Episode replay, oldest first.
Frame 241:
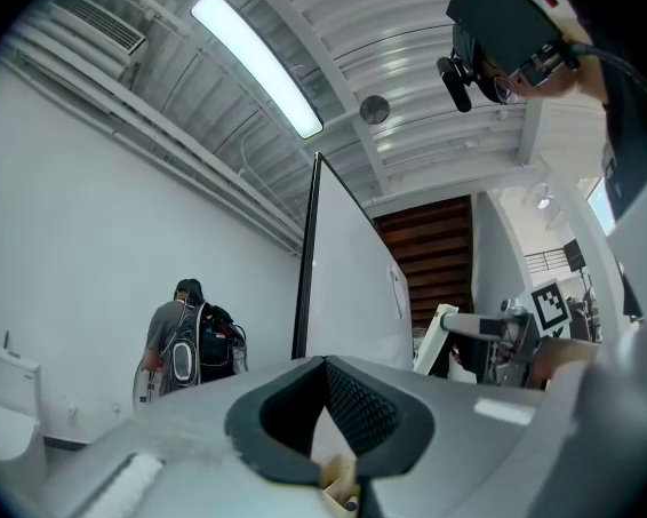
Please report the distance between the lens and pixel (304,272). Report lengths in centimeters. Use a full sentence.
The distance from the camera to pixel (304,272) comes out to 30.0cm.
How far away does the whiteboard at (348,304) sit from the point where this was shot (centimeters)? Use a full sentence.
The whiteboard at (348,304) appears at a camera distance of 39.7cm.
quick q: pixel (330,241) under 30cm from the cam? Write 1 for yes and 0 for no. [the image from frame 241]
0
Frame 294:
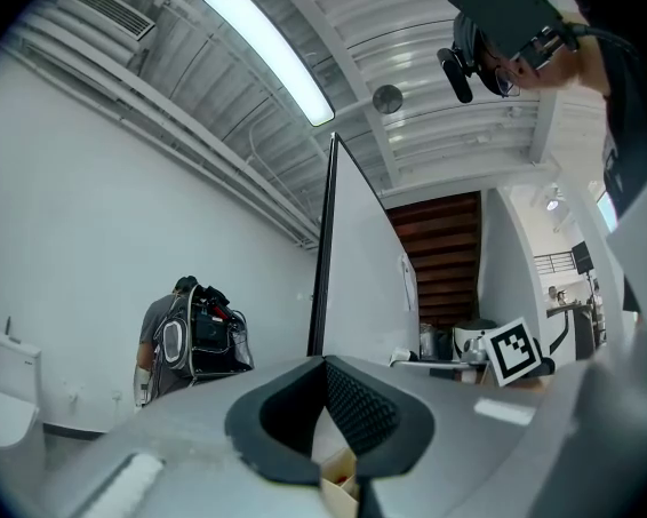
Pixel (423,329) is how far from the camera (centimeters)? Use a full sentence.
The scene depth at pixel (423,329) is 190.1cm.
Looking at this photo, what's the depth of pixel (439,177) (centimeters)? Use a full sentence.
Pixel (439,177) has a depth from the camera of 149.4cm.
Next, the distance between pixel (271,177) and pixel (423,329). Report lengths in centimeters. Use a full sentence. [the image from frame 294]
The direct distance between pixel (271,177) and pixel (423,329) works out to 262.5cm.
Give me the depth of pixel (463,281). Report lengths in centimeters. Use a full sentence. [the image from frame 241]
Relative to the camera, pixel (463,281) sits at a depth of 218.2cm.
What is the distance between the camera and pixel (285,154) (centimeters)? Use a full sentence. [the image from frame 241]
Pixel (285,154) has a depth from the camera of 157.4cm.
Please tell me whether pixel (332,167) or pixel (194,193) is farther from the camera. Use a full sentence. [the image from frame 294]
Between pixel (332,167) and pixel (194,193), the greater distance from the camera belongs to pixel (194,193).
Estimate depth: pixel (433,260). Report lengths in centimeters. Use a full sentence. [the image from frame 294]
The distance between the lens and pixel (433,260) is 214.8cm.
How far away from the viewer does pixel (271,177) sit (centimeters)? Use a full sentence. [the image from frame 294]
Pixel (271,177) appears at a camera distance of 189.6cm.
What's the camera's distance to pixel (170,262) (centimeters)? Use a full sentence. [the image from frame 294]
The scene depth at pixel (170,262) is 113.0cm.
